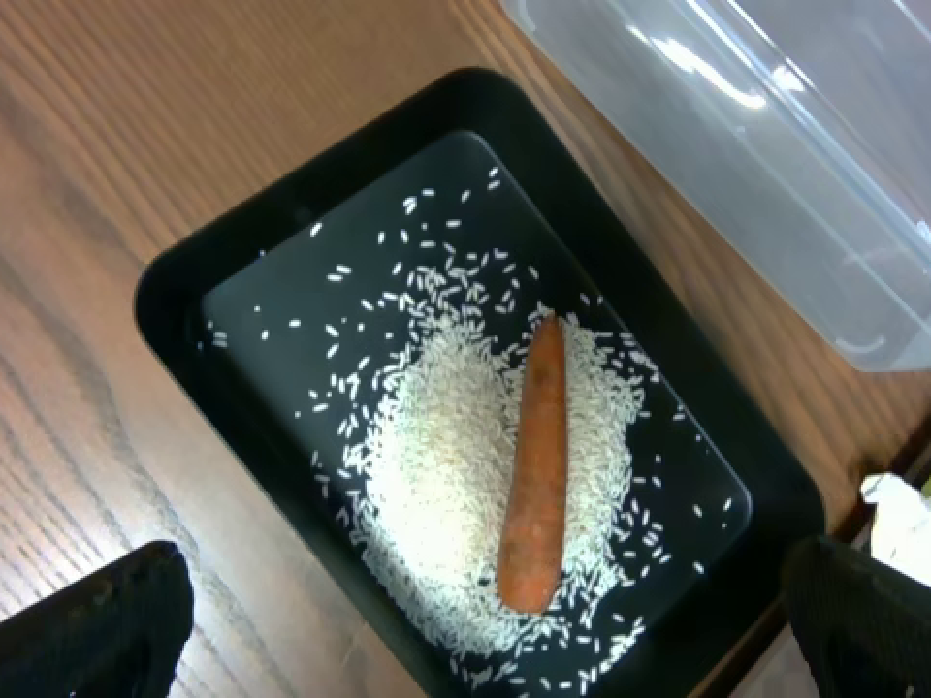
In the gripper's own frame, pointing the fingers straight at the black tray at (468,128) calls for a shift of 8 millimetres to the left and 34 millimetres up.
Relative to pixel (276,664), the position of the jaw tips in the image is higher.
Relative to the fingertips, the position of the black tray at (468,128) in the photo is higher.
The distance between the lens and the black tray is 305 millimetres.
